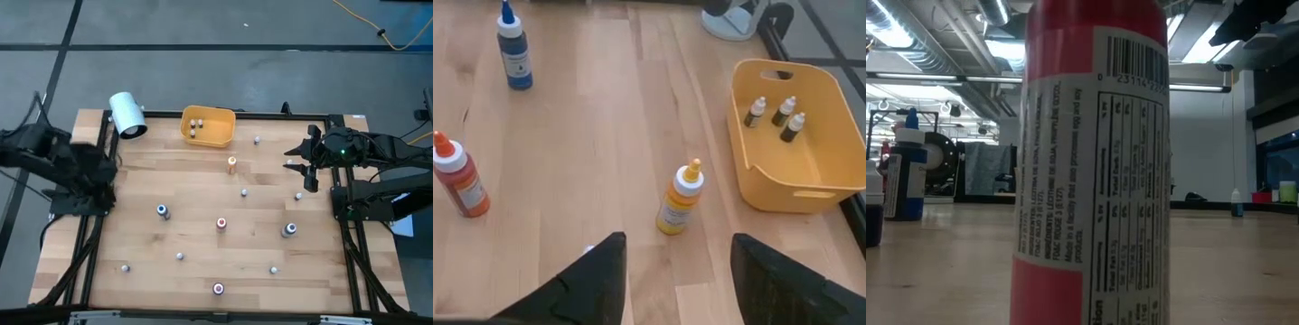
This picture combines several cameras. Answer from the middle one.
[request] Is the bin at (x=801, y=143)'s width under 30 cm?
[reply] Yes
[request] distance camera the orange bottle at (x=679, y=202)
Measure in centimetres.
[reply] 34.8 cm
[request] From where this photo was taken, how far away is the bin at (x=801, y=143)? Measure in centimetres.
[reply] 50.7 cm
